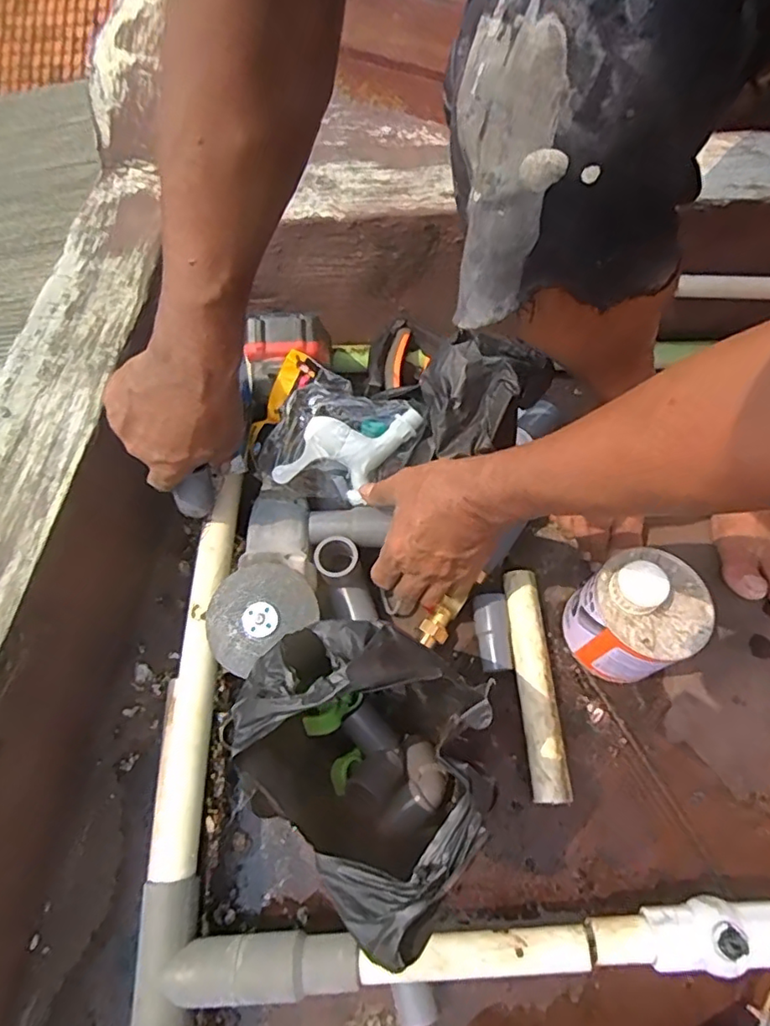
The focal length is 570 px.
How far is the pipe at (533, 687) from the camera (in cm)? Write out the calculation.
Edge pixels: (514, 571), (554, 804)
True span ≈ 22.2 cm
Span in the image = √((554 - 514)² + (804 - 571)²) = 236 px
Distance = focal length · true span / span in the image = 570 · 22.2 / 236 = 53.6 cm
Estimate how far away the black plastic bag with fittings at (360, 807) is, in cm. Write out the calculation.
Edge pixels: (386, 622), (386, 970)
True span ≈ 25.1 cm
Span in the image = 970 - 622 = 348 px
Distance = focal length · true span / span in the image = 570 · 25.1 / 348 = 41.1 cm
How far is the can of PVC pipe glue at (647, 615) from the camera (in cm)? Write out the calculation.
Edge pixels: (562, 615), (715, 615)
True span ≈ 13.9 cm
Span in the image = 715 - 562 = 153 px
Distance = focal length · true span / span in the image = 570 · 13.9 / 153 = 51.8 cm
